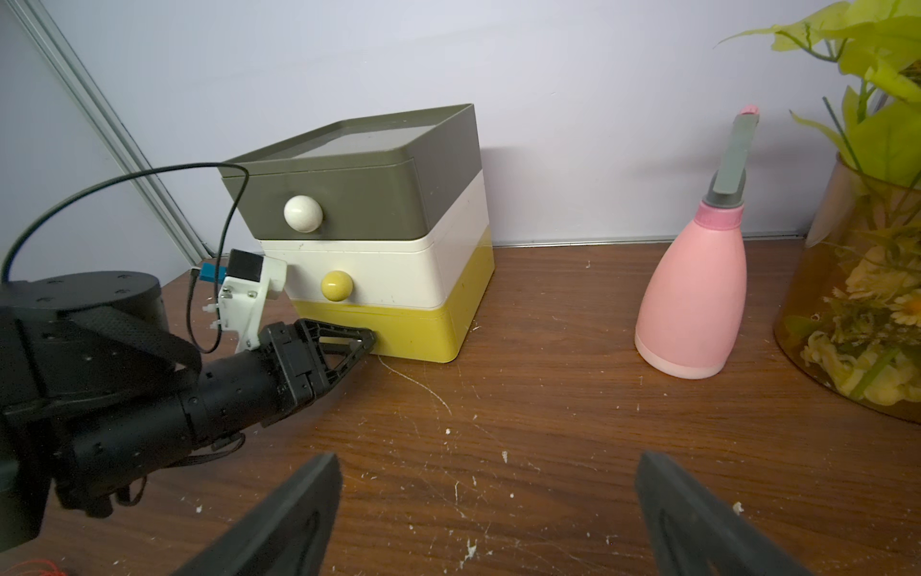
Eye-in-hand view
[request] Calculate the end-effector-frame translation, excluding approach, that aligns the gripper with the drawer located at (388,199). Answer in centimetres. Number only. Positive means right and up.
[reply] (-7, 3)
[request] Which of the pink bottle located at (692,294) and the potted plant is closer to the fingertips?
[reply] pink bottle
[request] How far in front of the tool tip does the drawer sit along the gripper's axis, ignoring sideways offset (centimetres)? Number only.
[reply] 20
